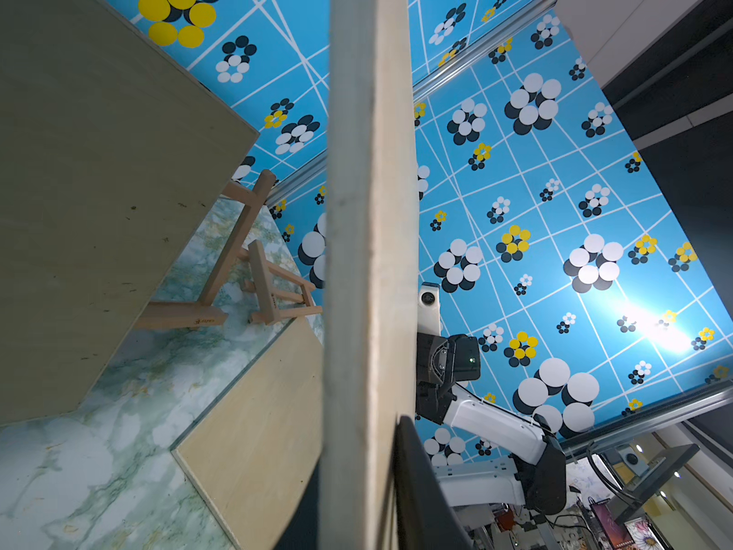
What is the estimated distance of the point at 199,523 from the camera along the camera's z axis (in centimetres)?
40.0

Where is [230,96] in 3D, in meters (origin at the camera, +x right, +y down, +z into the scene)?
(-0.243, -0.299, 0.532)

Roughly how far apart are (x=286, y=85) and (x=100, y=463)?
0.598 metres

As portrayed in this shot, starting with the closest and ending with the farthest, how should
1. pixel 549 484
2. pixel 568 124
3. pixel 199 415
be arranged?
1. pixel 199 415
2. pixel 549 484
3. pixel 568 124

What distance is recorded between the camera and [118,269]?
0.246 m

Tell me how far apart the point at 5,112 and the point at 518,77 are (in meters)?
0.940

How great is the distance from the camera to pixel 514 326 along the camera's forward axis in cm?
86.3

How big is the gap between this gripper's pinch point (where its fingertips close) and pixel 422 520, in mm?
38

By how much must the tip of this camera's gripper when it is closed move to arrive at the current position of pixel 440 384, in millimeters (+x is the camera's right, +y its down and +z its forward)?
(118, 115, 398)

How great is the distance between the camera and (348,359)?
0.183ft

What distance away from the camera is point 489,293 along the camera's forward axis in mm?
867

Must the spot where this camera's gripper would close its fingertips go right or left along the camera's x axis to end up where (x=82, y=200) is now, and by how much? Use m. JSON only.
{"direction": "left", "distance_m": 0.188}

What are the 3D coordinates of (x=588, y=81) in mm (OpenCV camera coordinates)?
(548, -448, 737)

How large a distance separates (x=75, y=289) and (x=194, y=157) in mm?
128

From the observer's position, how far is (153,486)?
0.373 metres

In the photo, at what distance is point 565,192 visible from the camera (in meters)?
0.786

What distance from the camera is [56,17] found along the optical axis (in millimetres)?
145

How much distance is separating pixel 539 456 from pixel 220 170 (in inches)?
25.65

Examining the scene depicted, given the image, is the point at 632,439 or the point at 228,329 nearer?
the point at 228,329

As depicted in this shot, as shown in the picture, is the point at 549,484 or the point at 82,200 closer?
the point at 82,200

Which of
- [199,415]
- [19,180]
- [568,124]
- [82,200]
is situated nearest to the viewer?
[19,180]

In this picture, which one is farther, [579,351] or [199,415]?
[579,351]

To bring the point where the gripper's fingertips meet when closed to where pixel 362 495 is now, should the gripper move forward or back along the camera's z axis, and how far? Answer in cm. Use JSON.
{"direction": "back", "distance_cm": 4.4}

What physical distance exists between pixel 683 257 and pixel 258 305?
102.0 centimetres

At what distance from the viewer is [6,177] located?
167 mm

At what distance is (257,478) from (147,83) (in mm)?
517

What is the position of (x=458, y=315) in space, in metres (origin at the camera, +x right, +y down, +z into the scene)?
(0.267, 0.106, 0.897)
